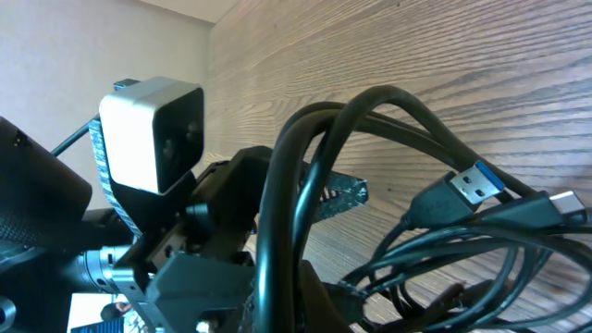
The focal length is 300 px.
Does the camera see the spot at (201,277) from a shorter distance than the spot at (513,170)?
Yes.
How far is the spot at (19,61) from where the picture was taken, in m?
The depth at the spot at (19,61) is 0.700 m.
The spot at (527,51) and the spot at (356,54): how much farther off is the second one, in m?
The depth of the spot at (356,54) minus the depth of the spot at (527,51) comes out to 0.152 m.
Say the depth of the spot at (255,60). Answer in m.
From the lens, the spot at (255,60) is about 0.627 m away.
